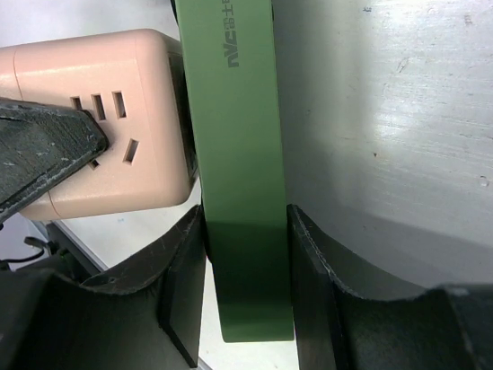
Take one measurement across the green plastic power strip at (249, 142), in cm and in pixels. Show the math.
True size ≈ 2.7 cm
Edge pixels: (196, 148), (280, 140)
Apparent size = √((280 - 196)² + (148 - 140)²) = 84 px
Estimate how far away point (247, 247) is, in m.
0.125
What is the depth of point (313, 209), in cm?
15.3
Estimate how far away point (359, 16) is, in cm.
11.6
